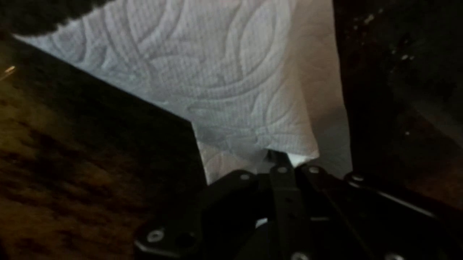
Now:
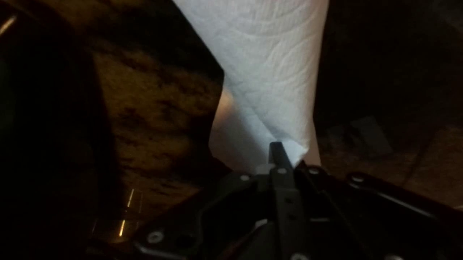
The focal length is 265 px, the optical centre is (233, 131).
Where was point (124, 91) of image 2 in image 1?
[18, 223]
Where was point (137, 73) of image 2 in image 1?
[29, 206]
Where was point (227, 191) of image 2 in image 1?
on the gripper
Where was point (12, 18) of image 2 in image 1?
out of view
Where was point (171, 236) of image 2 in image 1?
on the gripper
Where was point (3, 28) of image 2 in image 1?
out of view
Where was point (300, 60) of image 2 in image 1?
hidden
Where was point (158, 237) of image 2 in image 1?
on the gripper
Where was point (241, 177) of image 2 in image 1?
on the gripper
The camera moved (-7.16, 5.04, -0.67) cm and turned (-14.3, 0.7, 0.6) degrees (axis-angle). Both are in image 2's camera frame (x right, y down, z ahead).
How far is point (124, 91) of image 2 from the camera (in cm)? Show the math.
In image 1: (18, 223)
Lens distortion: small
Corrected for the turn = (18, 223) rotated by (14.3, -0.7, -0.6) degrees = (25, 156)
Parallax in x = 25 - 124 = -99 px
Pixels from centre = 25 - 233 = -208 px
Depth = (focal length * move right - pixels from centre * move ahead) / parallax = (265 * (-7.16) - (-208) * (-0.67)) / (-99) = (-1897.4 - 139.36) / (-99) = -2036.76 / (-99) = 20.6 cm
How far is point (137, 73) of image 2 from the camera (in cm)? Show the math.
In image 1: (29, 206)
Lens distortion: small
Corrected for the turn = (29, 206) rotated by (14.3, -0.7, -0.6) degrees = (32, 140)
Parallax in x = 32 - 137 = -105 px
Pixels from centre = 32 - 233 = -201 px
Depth = (focal length * move right - pixels from centre * move ahead) / parallax = (265 * (-7.16) - (-201) * (-0.67)) / (-105) = (-1897.4 - 134.67) / (-105) = -2032.07 / (-105) = 19.4 cm
